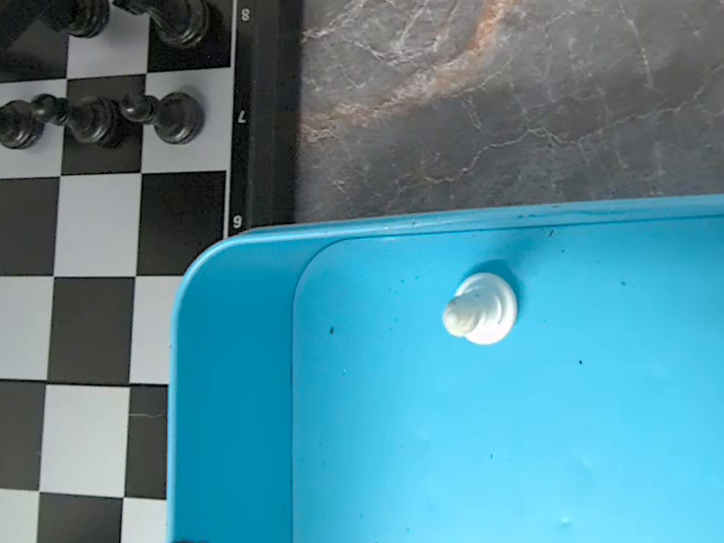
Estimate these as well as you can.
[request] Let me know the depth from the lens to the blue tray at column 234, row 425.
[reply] 0.204 m
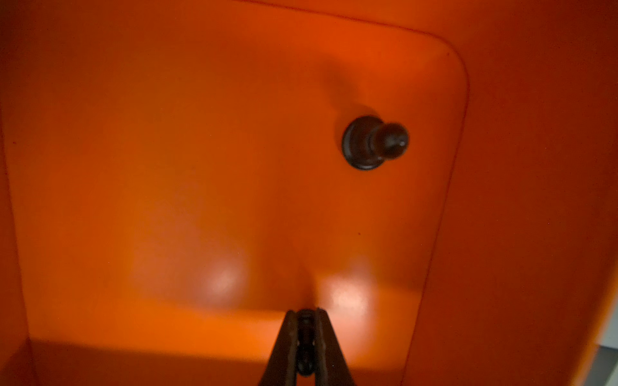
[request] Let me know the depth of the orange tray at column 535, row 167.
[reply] 0.060 m
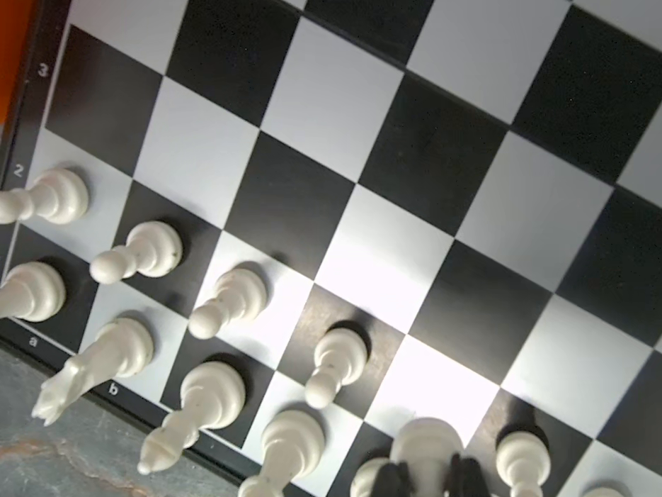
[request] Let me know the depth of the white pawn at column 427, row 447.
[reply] 0.099 m
